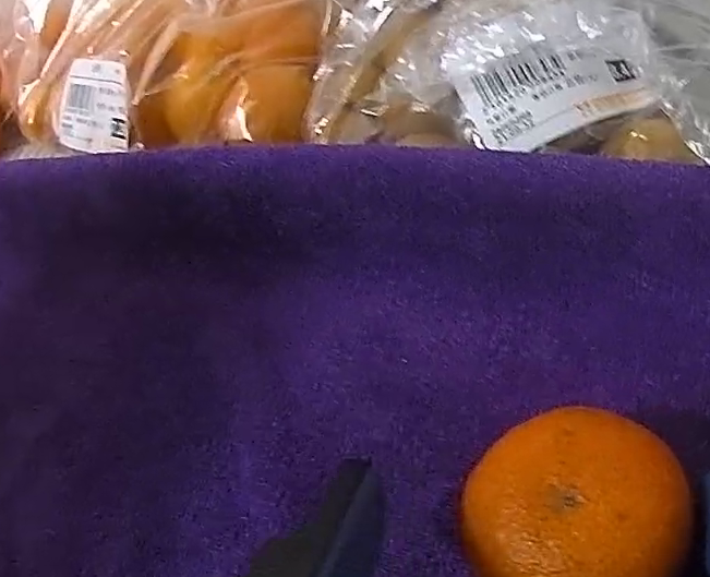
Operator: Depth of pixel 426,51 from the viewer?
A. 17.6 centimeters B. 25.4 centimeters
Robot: A.
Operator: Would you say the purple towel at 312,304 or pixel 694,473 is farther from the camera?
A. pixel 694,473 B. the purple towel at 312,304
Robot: B.
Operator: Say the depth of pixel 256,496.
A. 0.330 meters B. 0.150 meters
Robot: B.
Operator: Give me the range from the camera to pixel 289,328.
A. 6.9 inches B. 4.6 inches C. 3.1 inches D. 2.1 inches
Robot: A.
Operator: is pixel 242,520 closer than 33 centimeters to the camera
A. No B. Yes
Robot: B.
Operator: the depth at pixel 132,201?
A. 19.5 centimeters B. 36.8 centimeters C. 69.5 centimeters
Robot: A.
